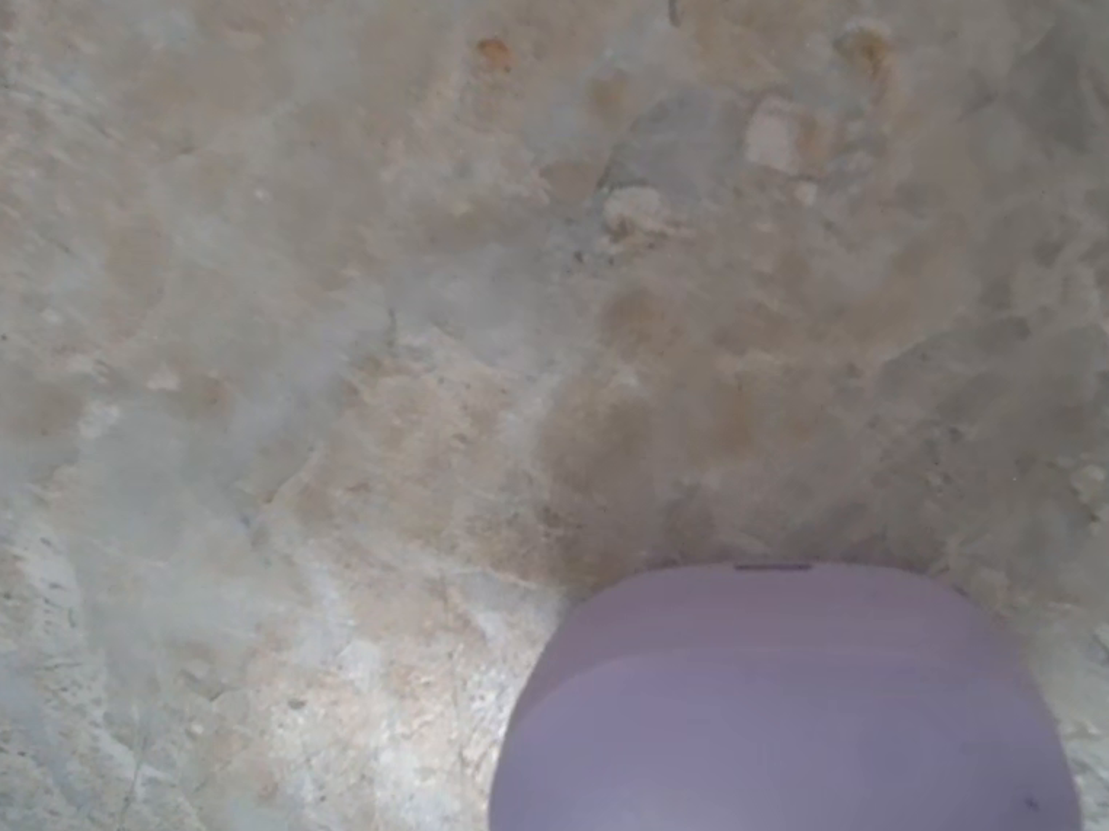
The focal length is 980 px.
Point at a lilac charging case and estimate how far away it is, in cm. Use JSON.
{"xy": [786, 811], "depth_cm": 9.1}
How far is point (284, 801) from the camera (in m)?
0.131
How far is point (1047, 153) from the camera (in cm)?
10.3
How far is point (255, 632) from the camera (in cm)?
12.4
